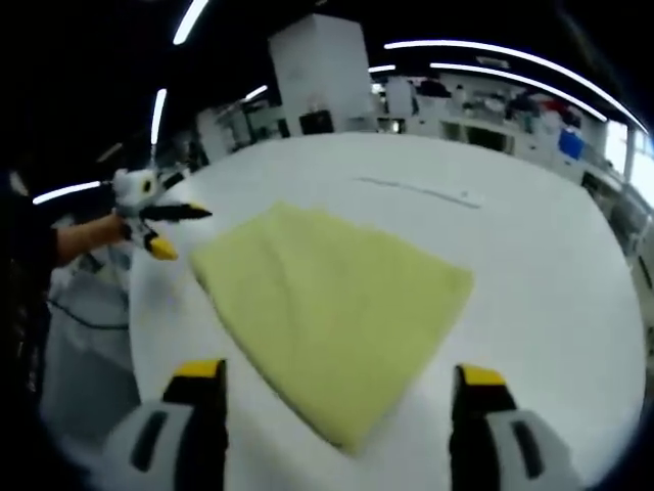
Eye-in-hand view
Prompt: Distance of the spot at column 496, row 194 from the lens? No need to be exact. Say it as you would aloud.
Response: thirty-four centimetres

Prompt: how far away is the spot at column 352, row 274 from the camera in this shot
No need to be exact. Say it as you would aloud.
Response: twenty-four centimetres

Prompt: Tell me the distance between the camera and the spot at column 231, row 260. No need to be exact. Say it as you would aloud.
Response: thirty centimetres

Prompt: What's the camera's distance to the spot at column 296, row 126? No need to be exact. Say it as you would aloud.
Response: two hundred thirty-eight centimetres

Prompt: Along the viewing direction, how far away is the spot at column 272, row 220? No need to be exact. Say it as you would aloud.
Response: thirty-eight centimetres

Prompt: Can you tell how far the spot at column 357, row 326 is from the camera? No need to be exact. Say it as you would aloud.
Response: nineteen centimetres

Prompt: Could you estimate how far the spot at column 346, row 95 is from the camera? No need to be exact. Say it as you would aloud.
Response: two hundred five centimetres

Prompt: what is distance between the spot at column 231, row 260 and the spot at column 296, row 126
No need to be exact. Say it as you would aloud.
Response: two hundred seventy-eight centimetres

